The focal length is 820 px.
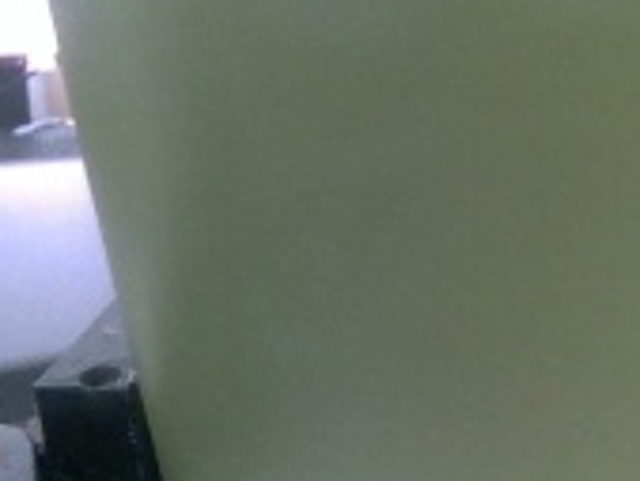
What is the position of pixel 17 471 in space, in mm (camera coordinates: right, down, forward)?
(-25, 19, 72)

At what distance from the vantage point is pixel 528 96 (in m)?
0.049

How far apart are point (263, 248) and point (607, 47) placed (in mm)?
25

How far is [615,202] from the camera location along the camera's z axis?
5.0 cm

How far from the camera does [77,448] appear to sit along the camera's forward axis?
0.077m

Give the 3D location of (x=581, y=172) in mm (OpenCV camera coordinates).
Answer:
(16, -4, 50)

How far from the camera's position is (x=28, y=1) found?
5.081 ft

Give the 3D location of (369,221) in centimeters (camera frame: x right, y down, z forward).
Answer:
(0.3, -0.1, 5.4)

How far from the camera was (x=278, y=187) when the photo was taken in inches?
2.12

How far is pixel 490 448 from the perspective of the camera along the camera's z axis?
0.059 metres

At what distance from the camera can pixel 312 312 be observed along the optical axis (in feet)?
0.188

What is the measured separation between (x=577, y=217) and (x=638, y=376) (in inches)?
0.51

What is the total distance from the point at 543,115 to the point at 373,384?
23 millimetres

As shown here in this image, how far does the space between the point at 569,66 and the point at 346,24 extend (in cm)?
1.3

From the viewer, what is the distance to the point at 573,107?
0.159 feet

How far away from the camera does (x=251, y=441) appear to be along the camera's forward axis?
63 millimetres
